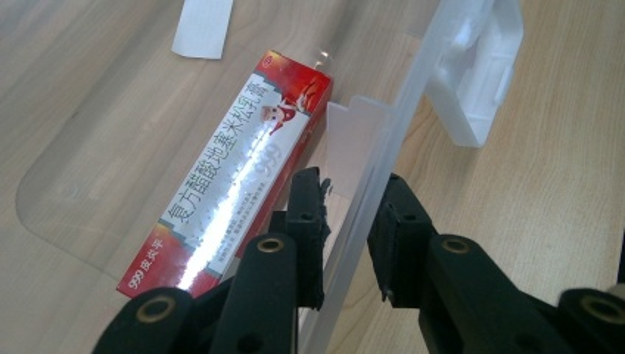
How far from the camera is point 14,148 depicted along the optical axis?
0.190 m

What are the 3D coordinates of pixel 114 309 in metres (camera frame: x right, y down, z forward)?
(-0.102, 0.068, 0.164)

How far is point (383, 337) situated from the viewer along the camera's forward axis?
160mm

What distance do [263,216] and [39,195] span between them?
0.133m

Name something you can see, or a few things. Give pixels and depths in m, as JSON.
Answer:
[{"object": "red box", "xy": [235, 173], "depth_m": 0.161}, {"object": "bin wall", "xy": [382, 155], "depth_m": 0.086}]

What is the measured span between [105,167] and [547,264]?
0.254 metres

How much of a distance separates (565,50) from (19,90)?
1.166 ft

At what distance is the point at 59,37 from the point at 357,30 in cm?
20.1

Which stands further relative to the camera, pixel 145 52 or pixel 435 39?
pixel 145 52

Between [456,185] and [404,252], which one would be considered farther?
[456,185]

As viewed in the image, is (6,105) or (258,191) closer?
(258,191)

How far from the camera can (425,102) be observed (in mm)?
199

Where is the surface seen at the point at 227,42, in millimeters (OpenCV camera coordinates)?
(-57, -90, 213)

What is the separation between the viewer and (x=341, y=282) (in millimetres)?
81

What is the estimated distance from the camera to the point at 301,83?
6.92 inches

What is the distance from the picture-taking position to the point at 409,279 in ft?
0.252

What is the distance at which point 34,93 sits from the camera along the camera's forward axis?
201 mm

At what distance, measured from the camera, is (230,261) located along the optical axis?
0.491 ft
